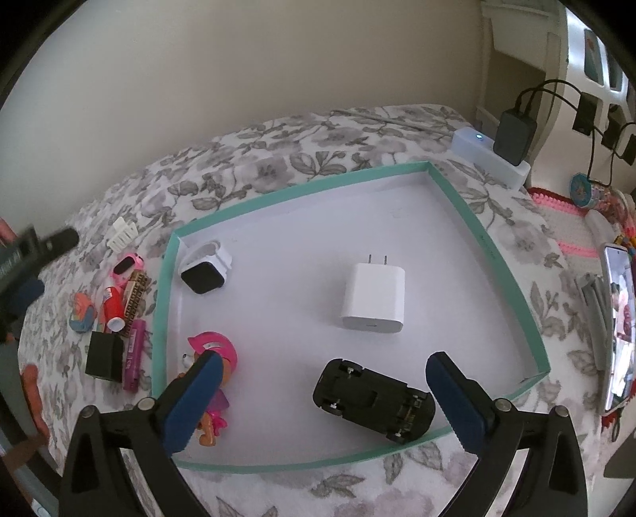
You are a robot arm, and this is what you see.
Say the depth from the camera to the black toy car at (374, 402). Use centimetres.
~12.7 cm
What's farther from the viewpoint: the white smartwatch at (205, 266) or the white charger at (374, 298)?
the white smartwatch
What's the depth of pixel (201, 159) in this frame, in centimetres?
~37.2 cm
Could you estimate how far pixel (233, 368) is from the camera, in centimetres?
~16.6 cm
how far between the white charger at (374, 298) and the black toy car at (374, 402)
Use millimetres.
~67 mm
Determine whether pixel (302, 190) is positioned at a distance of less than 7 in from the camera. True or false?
false
